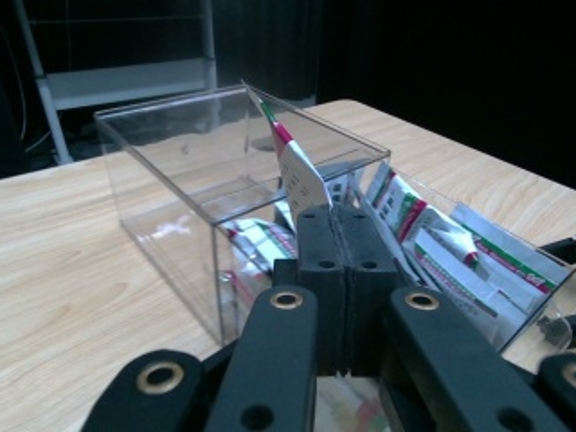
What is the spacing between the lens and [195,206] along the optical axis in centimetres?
22.4

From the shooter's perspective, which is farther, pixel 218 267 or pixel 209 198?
pixel 209 198

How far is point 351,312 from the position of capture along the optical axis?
0.265ft

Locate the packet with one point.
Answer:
[297,170]

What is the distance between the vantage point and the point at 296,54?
2295 millimetres

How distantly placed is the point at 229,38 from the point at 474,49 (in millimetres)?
1349

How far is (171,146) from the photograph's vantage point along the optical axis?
1.222 feet

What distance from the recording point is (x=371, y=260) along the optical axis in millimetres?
83

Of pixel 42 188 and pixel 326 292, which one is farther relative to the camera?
pixel 42 188

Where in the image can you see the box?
[180, 180]

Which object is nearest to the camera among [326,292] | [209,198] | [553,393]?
[553,393]

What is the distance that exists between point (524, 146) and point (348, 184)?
89.7cm

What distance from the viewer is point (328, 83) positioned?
60.22 inches

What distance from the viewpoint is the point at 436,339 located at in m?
0.06

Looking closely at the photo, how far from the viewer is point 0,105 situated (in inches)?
50.91

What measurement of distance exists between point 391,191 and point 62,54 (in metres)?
1.83

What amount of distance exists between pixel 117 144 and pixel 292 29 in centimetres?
216.6

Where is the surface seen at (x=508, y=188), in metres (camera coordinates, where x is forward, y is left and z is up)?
(0.484, -0.276, 0.035)

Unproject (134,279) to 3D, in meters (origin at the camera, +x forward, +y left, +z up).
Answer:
(0.323, 0.127, -0.053)
